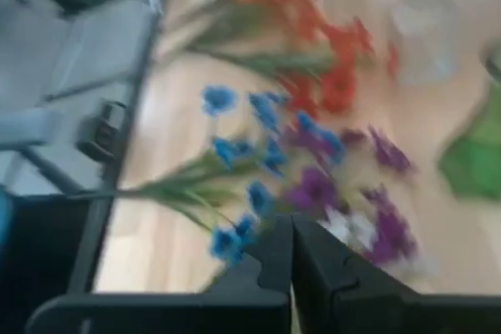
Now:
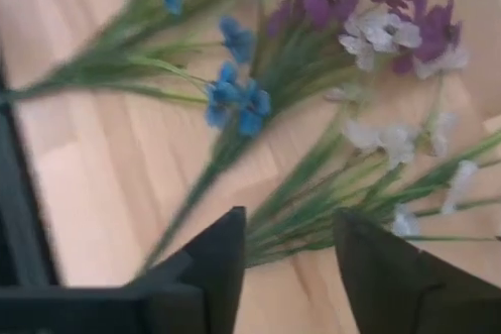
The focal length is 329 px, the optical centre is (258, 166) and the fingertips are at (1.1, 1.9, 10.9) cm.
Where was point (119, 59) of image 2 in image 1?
[181, 188]
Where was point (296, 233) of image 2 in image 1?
out of view
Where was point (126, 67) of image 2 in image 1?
[184, 195]
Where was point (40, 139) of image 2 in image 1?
[118, 226]
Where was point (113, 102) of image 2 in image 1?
[167, 217]
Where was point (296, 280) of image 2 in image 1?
out of view
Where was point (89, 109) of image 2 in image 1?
[153, 216]
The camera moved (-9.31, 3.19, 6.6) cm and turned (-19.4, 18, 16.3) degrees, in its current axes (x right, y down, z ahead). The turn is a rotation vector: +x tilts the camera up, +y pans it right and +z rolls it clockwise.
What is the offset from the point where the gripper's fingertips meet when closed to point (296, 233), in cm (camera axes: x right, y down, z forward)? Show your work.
Match in image 1: out of view, so can't triangulate
Depth by eye ≈ 23.1 cm
Right of the camera = (x − centre x) × depth / focal length = (296 − 258) × 23.1 / 329 = 2.7 cm
Down from the camera = (y − centre y) × depth / focal length = (233 − 166) × 23.1 / 329 = 4.7 cm
From the fingertips = (right, down, depth) − fingertips = (2.7, 4.7, 23.1) − (1.1, 1.9, 10.9) = (1.6, 2.8, 12.2) cm
Between the fingers? no
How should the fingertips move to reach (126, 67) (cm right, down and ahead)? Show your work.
Match in image 1: (184, 195)
Lens distortion: small
Without the rotation = (184, 195) rotated by (19.4, -18, -16.3) degrees = (57, 118)
Parallax in x = 57 − 126 = -69 px
Pixels from centre = 57 − 258 = -201 px
Depth = (focal length × move right − pixels from centre × move ahead) / parallax = (329 × (-9.31) − (-201) × 6.6) / (-69) = (-3062.99 − (-1326.6)) / (-69) = -1736.39 / (-69) = 25.2 cm
Right of the camera ≈ -10.2 cm
Down from the camera ≈ -7.7 cm
From the fingertips = (right, down, depth) − fingertips = (-10.2, -7.7, 25.2) − (1.1, 1.9, 10.9) = (-11.3, -9.6, 14.3) cm
Between the fingers? no
